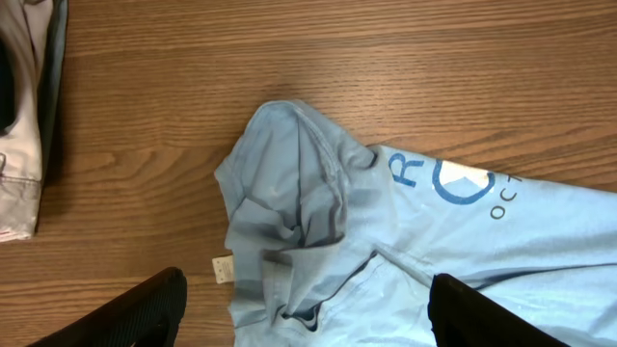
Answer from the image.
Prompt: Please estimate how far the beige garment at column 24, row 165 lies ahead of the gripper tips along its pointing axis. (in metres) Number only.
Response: 0.14

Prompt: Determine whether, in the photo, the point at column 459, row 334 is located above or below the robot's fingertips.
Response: below

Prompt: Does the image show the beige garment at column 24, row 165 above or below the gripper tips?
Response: above

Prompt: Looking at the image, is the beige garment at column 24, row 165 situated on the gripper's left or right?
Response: left

